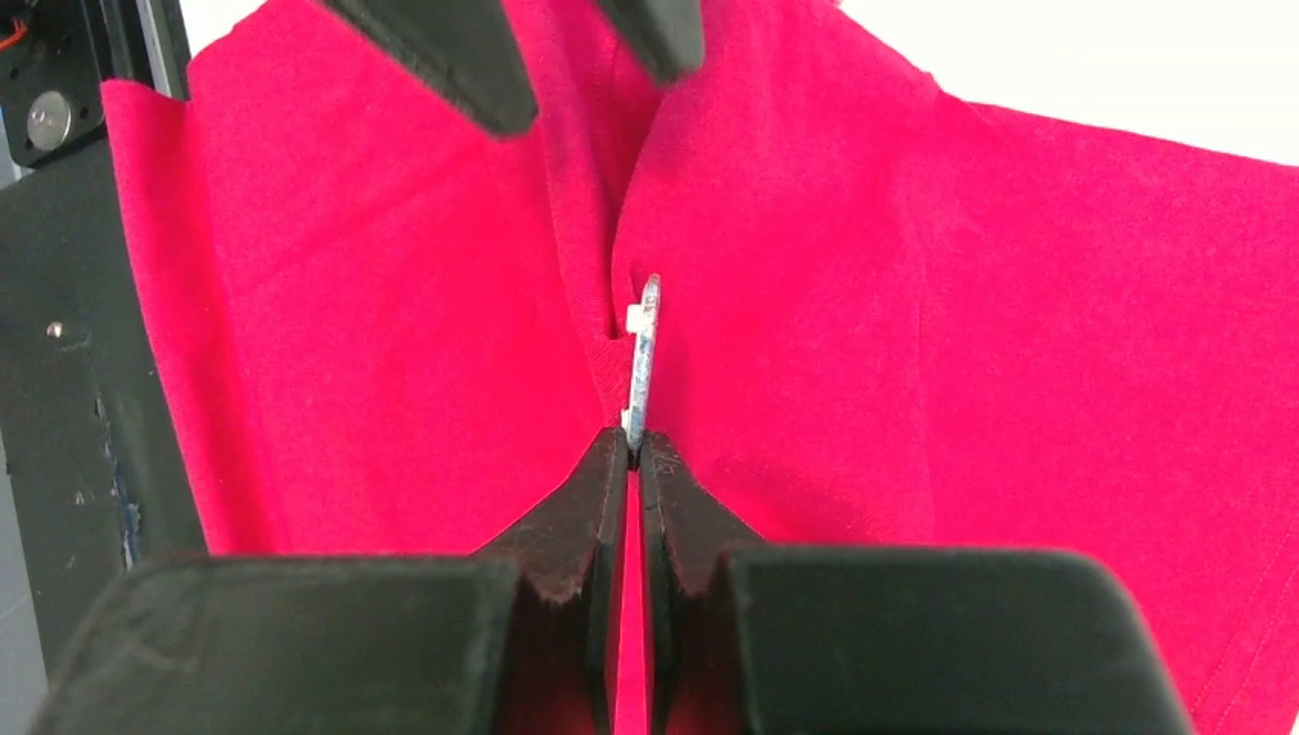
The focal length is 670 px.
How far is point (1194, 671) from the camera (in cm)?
20.3
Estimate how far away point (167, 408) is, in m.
0.313
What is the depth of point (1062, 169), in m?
0.216
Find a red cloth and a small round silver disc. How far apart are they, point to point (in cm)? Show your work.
Red cloth: at (981, 328), depth ~ 22.2 cm
Small round silver disc: at (51, 107), depth ~ 33.6 cm
Difference across the image ~ 43.3 cm
Depth difference = 33.6 - 22.2 = 11.4 cm
Total distance = sqrt(difference across the image**2 + depth difference**2) = sqrt(43.3**2 + 11.4**2) = 44.8 cm
